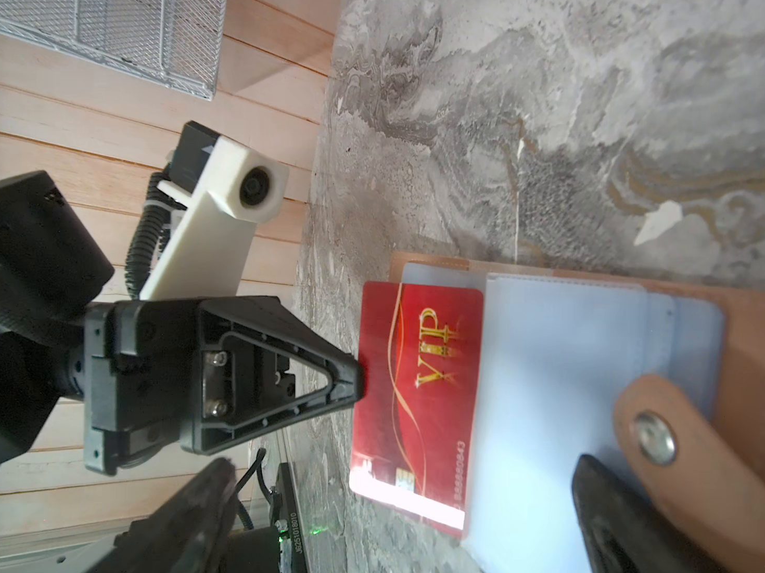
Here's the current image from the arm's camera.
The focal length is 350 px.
Compute the distance along the gripper's forward axis from the finger tips to the red credit card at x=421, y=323. Reply in plain English.
Answer: 48 millimetres from the fingertips.
Work out whether, in its camera frame, the gripper shifts up or down to point straight at the red credit card. Reply in plain English.
Answer: Shift up.
Give the lateral move that would center the gripper on the red credit card. Reply in plain English.
Answer: 5 millimetres right to line up with the red credit card.
